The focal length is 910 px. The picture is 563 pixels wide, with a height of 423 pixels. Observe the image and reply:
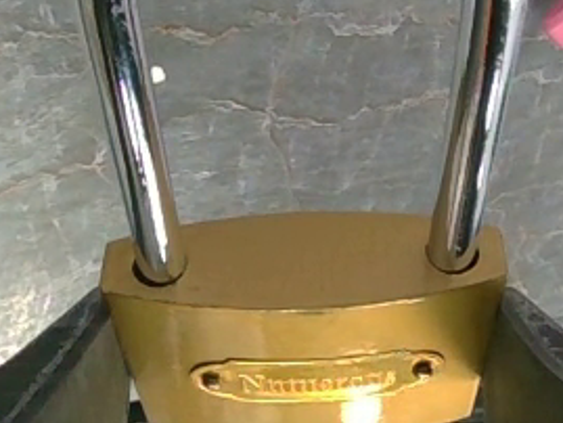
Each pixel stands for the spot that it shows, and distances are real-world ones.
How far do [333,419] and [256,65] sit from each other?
0.667 feet

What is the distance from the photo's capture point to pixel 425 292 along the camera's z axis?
126mm

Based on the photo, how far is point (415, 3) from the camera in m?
0.355

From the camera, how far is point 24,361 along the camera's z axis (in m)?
0.111

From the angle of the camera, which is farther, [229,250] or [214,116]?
[214,116]

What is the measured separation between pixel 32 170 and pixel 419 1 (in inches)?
6.43

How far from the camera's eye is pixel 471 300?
12.9 cm

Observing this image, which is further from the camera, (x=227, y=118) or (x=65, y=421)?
(x=227, y=118)

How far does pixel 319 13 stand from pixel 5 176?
12.3cm

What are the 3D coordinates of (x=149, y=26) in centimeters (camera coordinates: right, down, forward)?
(-4.1, -5.8, 28.7)

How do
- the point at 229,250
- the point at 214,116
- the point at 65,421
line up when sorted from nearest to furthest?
1. the point at 65,421
2. the point at 229,250
3. the point at 214,116

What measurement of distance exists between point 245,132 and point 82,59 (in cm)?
7.9

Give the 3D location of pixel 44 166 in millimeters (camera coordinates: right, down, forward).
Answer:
(-75, -14, 293)

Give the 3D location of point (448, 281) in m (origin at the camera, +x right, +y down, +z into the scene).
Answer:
(0.024, 0.010, 0.128)

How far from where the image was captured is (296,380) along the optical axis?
0.133 meters

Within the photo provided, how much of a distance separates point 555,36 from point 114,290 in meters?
0.318

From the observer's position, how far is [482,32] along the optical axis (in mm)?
106

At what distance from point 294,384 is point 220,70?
0.197 meters

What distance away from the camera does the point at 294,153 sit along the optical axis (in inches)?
14.25

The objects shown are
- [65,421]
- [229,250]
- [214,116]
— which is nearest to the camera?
[65,421]

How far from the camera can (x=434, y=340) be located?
132 mm

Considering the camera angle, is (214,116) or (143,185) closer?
(143,185)

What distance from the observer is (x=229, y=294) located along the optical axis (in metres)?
0.127
